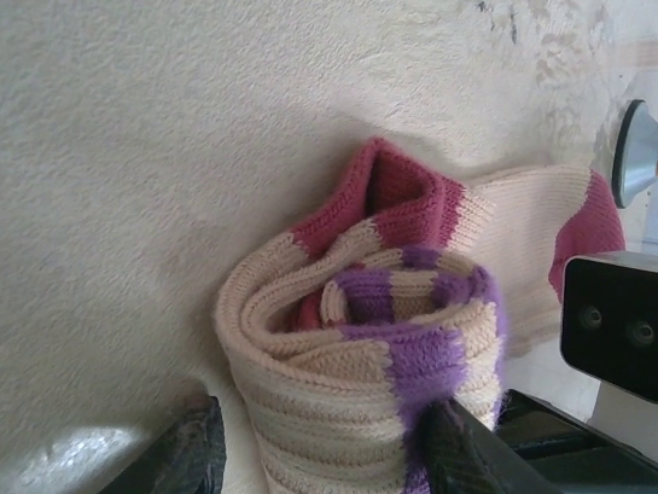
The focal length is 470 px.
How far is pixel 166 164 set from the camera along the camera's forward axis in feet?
0.262

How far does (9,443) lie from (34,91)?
5.2cm

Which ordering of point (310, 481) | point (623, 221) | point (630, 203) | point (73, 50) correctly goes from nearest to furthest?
point (73, 50) → point (310, 481) → point (630, 203) → point (623, 221)

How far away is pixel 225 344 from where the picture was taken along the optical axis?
0.270 ft

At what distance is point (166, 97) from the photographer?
0.078 meters

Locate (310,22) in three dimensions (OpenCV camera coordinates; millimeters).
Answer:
(-4, -47, 99)

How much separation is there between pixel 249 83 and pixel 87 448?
71 millimetres

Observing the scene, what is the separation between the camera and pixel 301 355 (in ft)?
0.261

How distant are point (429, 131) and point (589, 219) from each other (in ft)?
0.354

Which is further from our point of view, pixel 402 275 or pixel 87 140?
pixel 402 275

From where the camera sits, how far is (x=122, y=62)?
0.234 feet

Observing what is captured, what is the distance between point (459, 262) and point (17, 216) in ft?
0.255

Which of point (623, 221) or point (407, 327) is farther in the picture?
point (623, 221)

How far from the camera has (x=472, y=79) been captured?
0.155m

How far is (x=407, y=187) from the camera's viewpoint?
0.109 m

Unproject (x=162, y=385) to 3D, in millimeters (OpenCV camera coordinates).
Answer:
(-31, 26, 86)

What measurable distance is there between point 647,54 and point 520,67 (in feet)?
0.737

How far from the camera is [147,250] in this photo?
0.080 metres

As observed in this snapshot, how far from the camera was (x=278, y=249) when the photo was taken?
3.78 inches

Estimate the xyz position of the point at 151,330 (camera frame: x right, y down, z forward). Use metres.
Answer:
(-0.032, 0.015, 0.083)

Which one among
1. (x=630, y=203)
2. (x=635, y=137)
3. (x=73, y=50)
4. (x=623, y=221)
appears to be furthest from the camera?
(x=623, y=221)

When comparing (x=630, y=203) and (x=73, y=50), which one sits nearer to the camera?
(x=73, y=50)

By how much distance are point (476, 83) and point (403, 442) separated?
12.0 cm
